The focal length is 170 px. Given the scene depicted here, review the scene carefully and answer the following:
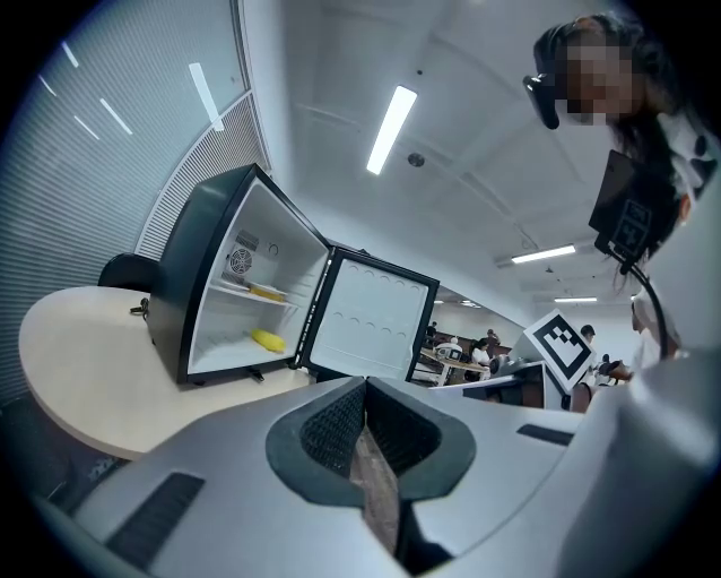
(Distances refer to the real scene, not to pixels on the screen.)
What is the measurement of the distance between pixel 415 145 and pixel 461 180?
0.950 m

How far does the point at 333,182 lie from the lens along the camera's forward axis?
2.897m

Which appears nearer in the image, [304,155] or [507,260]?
[304,155]

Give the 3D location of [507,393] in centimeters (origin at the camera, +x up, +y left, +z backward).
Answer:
(-8.0, -11.3, -9.4)

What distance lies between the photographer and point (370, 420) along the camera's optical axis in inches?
3.77

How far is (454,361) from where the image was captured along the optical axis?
1918 mm

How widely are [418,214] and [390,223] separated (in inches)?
24.84

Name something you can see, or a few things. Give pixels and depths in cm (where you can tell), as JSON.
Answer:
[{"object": "yellow corn", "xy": [267, 338], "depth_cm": 51.6}, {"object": "small black fridge", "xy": [185, 283]}]

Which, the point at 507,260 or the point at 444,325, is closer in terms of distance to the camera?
the point at 507,260

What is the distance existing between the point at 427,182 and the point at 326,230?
2.001 m

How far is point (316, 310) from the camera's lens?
57.6 cm

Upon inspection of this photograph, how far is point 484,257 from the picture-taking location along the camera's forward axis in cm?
337.3

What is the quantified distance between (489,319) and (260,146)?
6.099 metres

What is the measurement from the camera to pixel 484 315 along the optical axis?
13.970ft

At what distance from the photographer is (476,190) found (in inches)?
93.67

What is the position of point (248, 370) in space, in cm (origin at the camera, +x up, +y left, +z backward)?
(-21.7, 30.0, -38.2)

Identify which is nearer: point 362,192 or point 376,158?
point 376,158

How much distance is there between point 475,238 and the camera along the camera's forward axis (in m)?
3.289
